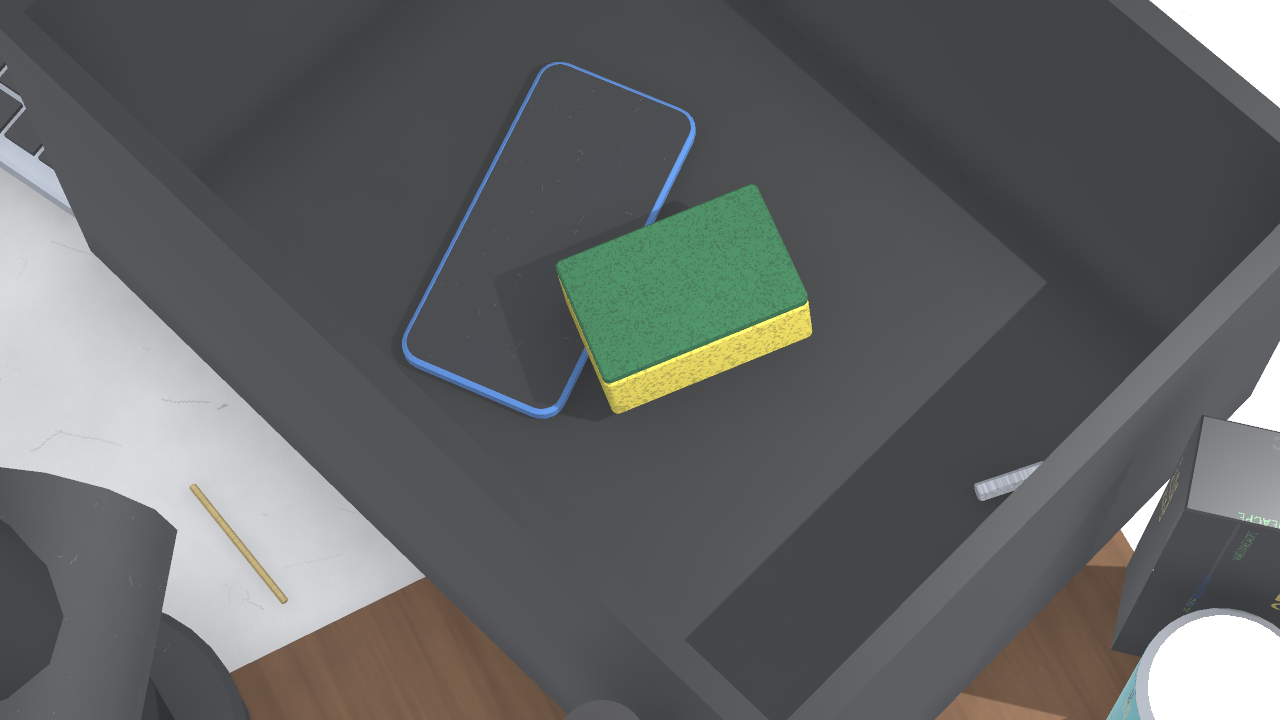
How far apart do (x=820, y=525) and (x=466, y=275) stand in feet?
0.61

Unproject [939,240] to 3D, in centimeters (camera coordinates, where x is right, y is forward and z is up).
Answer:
(12.9, 128.1, 5.1)

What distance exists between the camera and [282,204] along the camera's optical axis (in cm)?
128.9

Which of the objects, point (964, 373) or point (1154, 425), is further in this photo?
point (964, 373)

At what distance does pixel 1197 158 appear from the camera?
3.658 feet

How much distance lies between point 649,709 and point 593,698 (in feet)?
0.24

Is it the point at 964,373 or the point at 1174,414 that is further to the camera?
the point at 964,373

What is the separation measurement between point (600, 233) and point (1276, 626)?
1.090 ft

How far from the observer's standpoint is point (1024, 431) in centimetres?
125.0

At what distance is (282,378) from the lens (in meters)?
1.15

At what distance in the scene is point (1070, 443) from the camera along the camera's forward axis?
1018 millimetres

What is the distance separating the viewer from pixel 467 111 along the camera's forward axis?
4.281ft

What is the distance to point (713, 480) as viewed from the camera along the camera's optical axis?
1.24 meters

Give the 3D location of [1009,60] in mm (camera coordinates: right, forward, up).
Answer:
(146, 1177, 118)

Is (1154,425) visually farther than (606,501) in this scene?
No

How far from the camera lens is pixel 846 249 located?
1.28m

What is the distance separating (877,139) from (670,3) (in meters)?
0.11

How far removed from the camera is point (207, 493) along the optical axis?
124.8cm

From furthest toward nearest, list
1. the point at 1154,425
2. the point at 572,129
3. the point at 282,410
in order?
the point at 572,129 → the point at 282,410 → the point at 1154,425

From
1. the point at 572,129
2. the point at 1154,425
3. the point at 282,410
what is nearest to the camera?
the point at 1154,425

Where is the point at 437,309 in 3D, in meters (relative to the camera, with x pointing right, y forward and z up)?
(-0.086, 1.262, 0.021)

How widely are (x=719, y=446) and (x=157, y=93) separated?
274 mm

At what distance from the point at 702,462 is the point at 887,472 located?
0.08m
